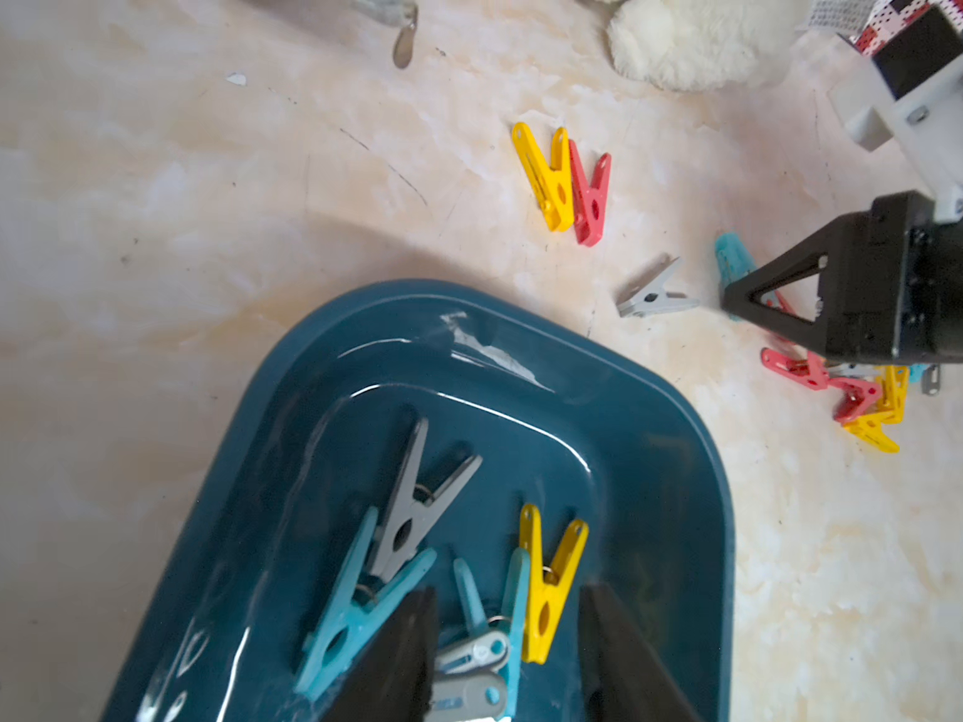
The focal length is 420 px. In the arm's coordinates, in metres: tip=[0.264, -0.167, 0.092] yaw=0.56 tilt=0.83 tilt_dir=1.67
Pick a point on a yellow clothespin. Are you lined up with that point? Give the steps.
Yellow clothespin: pixel (551, 583)
Going straight down, the gripper lands at: (420, 562)
Error right in the picture ≈ 0.056 m
Error up in the picture ≈ -0.011 m
Picture right, in the arm's axes = (cos(yaw), sin(yaw)) = (cos(0.56), sin(0.56)) = (0.847, 0.531)
Picture up, in the arm's axes = (-sin(yaw), cos(yaw)) = (-0.531, 0.847)
Move = error right × picture right + error up × picture up = 0.056 × (0.847, 0.531) + (-0.011) × (-0.531, 0.847) = (0.053, 0.020) m
Goal = tip + move = (0.264, -0.167) + (0.053, 0.020) = (0.317, -0.147) m
Distance to move = √(0.053² + 0.020²) = 0.057 m
Lined up (within 0.02 m)? 0.057 ≥ 0.02, so no
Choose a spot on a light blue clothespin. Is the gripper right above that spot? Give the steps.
Light blue clothespin: pixel (350, 622)
Going straight down, the gripper lands at: (420, 562)
Error right in the picture ≈ -0.024 m
Error up in the picture ≈ -0.016 m
Picture right, in the arm's axes = (cos(yaw), sin(yaw)) = (cos(0.56), sin(0.56)) = (0.847, 0.531)
Picture up, in the arm's axes = (-sin(yaw), cos(yaw)) = (-0.531, 0.847)
Move = error right × picture right + error up × picture up = -0.024 × (0.847, 0.531) + (-0.016) × (-0.531, 0.847) = (-0.012, -0.026) m
Goal = tip + move = (0.264, -0.167) + (-0.012, -0.026) = (0.252, -0.193) m
Distance to move = √((-0.012)² + (-0.026)²) = 0.029 m
Lined up (within 0.02 m)? 0.029 ≥ 0.02, so no
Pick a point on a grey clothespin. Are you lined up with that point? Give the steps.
Grey clothespin: pixel (651, 301)
Going straight down, the gripper lands at: (420, 562)
Error right in the picture ≈ 0.125 m
Error up in the picture ≈ 0.121 m
Picture right, in the arm's axes = (cos(yaw), sin(yaw)) = (cos(0.56), sin(0.56)) = (0.847, 0.531)
Picture up, in the arm's axes = (-sin(yaw), cos(yaw)) = (-0.531, 0.847)
Move = error right × picture right + error up × picture up = 0.125 × (0.847, 0.531) + 0.121 × (-0.531, 0.847) = (0.042, 0.169) m
Goal = tip + move = (0.264, -0.167) + (0.042, 0.169) = (0.306, 0.002) m
Distance to move = √(0.042² + 0.169²) = 0.174 m
Lined up (within 0.02 m)? 0.174 ≥ 0.02, so no
